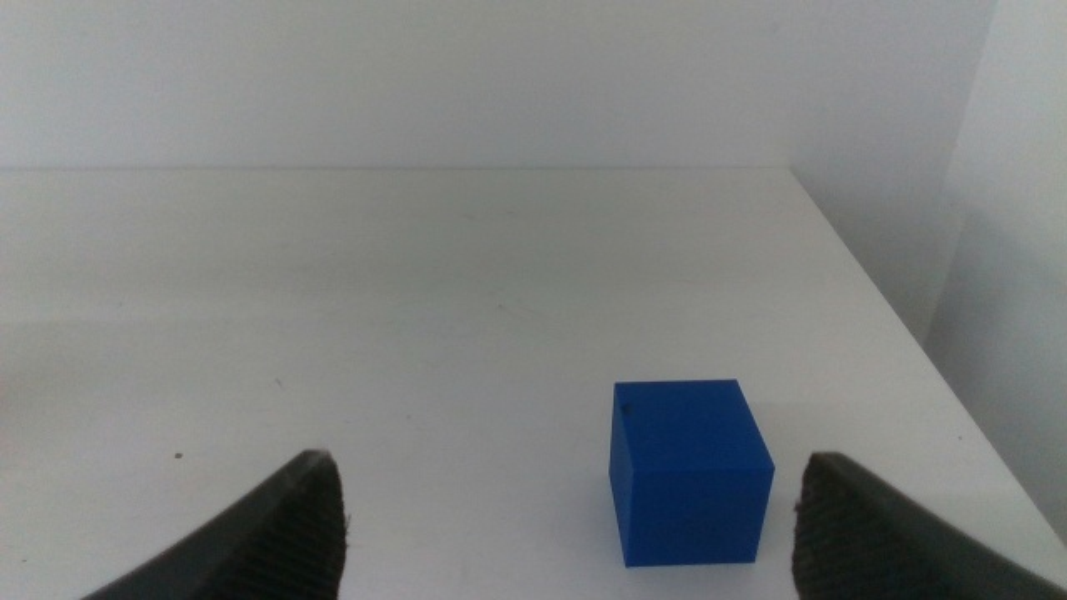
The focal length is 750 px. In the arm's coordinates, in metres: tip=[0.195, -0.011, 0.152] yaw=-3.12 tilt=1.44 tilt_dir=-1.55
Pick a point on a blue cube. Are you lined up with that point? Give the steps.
Blue cube: at (691, 472)
Going straight down, the gripper lands: below the picture
Gap right in the picture ≈ 0.047 m
Gap up in the picture ≈ 0.111 m
Picture right, in the arm's axes = (cos(yaw), sin(yaw)) = (cos(-3.12), sin(-3.12)) = (-1.000, -0.022)
Picture up, in the arm's axes = (-sin(yaw), cos(yaw)) = (0.022, -1.000)
Move = gap right × picture right + gap up × picture up = 0.047 × (-1.000, -0.022) + 0.111 × (0.022, -1.000) = (-0.045, -0.112) m
Goal = tip + move = (0.195, -0.011) + (-0.045, -0.112) = (0.150, -0.123) m
Distance to move = √((-0.045)² + (-0.112)²) = 0.121 m
Lined up (within 0.02 m)? 0.121 ≥ 0.02, so no
